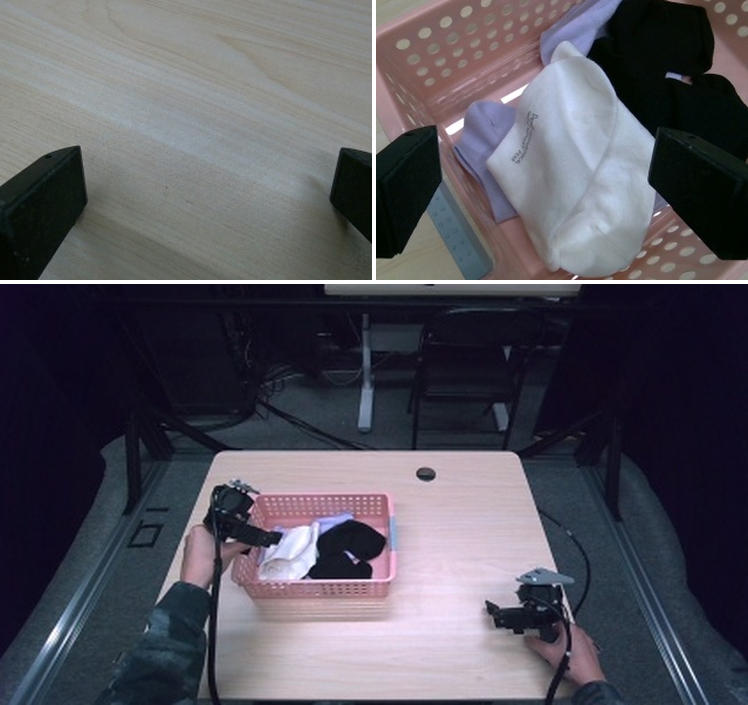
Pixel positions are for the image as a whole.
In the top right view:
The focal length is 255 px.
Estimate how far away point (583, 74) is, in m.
0.182
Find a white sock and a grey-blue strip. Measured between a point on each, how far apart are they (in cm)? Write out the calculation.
White sock: pixel (573, 175), depth ≈ 15.7 cm
Grey-blue strip: pixel (454, 228), depth ≈ 11.9 cm
Gap across the image ≈ 6.5 cm
Depth gap = 15.7 − 11.9 = 3.8 cm
Total distance = √(gap across the image² + depth gap²) = √(6.5² + 3.8²) = 7.5 cm
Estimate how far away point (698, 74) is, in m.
0.227
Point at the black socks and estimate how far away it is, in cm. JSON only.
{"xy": [660, 69], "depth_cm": 21.1}
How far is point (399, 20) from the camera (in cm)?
14.6
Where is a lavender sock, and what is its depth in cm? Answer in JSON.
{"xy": [482, 131], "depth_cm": 20.2}
